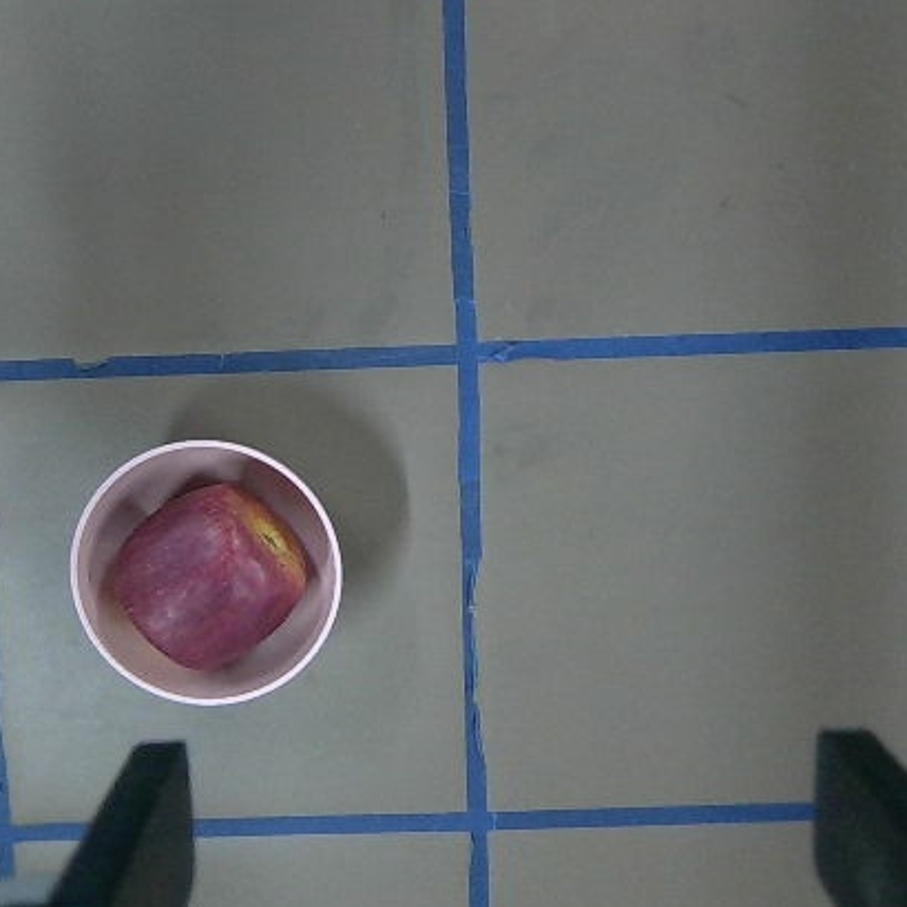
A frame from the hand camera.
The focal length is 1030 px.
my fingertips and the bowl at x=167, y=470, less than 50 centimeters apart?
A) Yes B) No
A

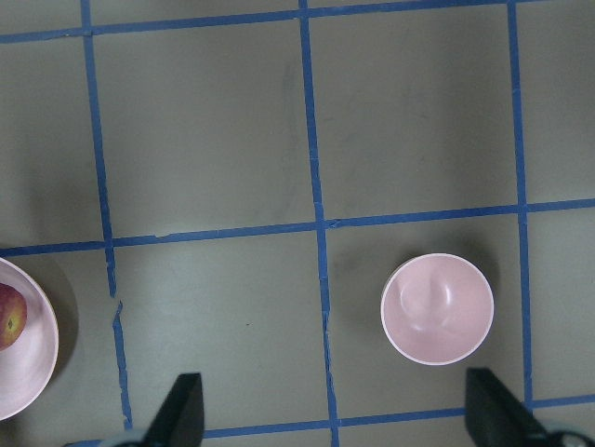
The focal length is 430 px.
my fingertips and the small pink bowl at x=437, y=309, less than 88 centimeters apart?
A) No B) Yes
B

